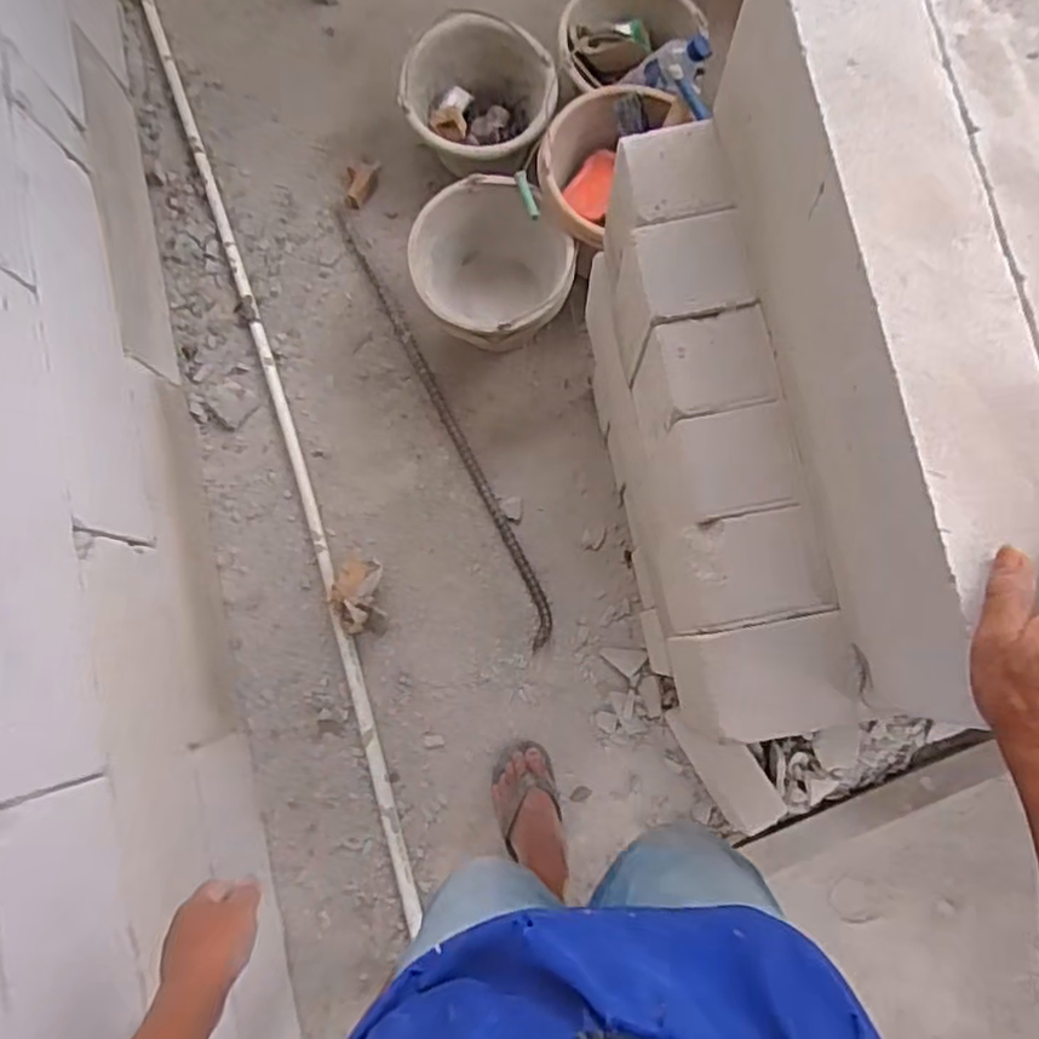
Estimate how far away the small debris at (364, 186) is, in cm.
138.6
